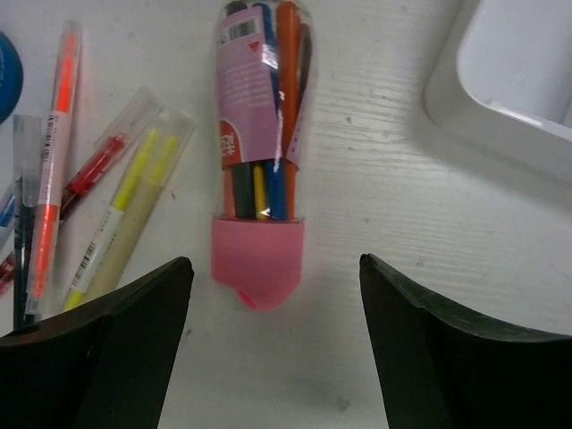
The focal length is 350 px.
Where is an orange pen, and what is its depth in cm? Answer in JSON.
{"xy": [54, 155], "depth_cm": 17.9}
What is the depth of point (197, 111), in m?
0.186
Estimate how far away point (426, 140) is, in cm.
18.0
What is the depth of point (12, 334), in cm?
7.2
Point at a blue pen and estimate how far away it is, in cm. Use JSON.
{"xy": [6, 203], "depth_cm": 18.9}
